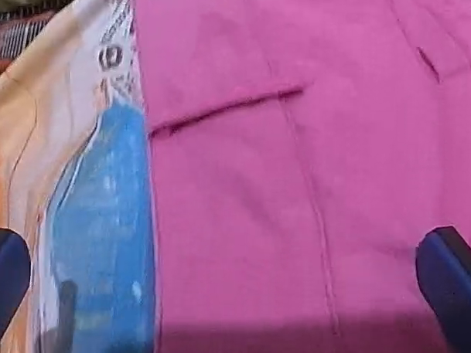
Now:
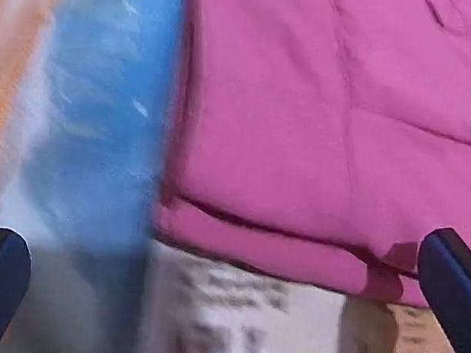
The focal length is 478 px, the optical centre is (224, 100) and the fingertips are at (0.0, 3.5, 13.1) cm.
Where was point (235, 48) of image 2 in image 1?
[190, 220]
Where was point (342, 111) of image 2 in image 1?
[319, 263]
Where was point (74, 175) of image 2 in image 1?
out of view
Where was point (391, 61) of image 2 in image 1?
[374, 167]
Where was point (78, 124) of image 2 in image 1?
[87, 319]
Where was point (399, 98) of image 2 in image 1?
[389, 219]
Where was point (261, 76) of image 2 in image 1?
[220, 247]
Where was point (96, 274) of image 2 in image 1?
out of view
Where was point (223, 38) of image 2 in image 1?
[176, 212]
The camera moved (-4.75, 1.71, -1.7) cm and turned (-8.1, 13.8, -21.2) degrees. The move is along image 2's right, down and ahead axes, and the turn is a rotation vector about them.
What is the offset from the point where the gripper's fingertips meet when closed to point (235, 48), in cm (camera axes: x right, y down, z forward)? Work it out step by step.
In image 1: (190, 220)
Lens distortion: small
Corrected for the turn = (190, 220) rotated by (8.1, -13.8, 21.2) degrees = (44, 114)
Shift in x = 44 − 235 = -191 px
Pixels from centre = 44 − 224 = -180 px
Depth = (focal length × move right − pixels from centre × move ahead) ÷ shift = (478 × (-4.75) − (-180) × (-1.7)) ÷ (-191) = (-2270.5 − 306) ÷ (-191) = -2576.5 ÷ (-191) = 13.5 cm
Right of the camera = (x − centre x) × depth ÷ focal length = (235 − 224) × 13.5 ÷ 478 = 0.3 cm
Down from the camera = (y − centre y) × depth ÷ focal length = (48 − 100) × 13.5 ÷ 478 = -1.5 cm
From the fingertips = (right, down, depth) − fingertips = (0.3, -1.5, 13.5) − (0.0, 3.5, 13.1) = (0.3, -5.0, 0.4) cm
Between the fingers? no
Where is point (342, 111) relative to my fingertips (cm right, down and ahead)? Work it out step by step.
In image 1: (319, 263)
Lens distortion: large, but it has little effect on this depth
Corrected for the turn = (319, 263) rotated by (8.1, -13.8, 21.2) degrees = (153, 193)
Shift in x = 153 − 342 = -189 px
Pixels from centre = 153 − 224 = -71 px
Depth = (focal length × move right − pixels from centre × move ahead) ÷ shift = (478 × (-4.75) − (-71) × (-1.7)) ÷ (-189) = (-2270.5 − 120.7) ÷ (-189) = -2391.2 ÷ (-189) = 12.7 cm
Right of the camera = (x − centre x) × depth ÷ focal length = (342 − 224) × 12.7 ÷ 478 = 3.1 cm
Down from the camera = (y − centre y) × depth ÷ focal length = (111 − 100) × 12.7 ÷ 478 = 0.3 cm
From the fingertips = (right, down, depth) − fingertips = (3.1, 0.3, 12.7) − (0.0, 3.5, 13.1) = (3.1, -3.2, -0.4) cm
Between the fingers? no
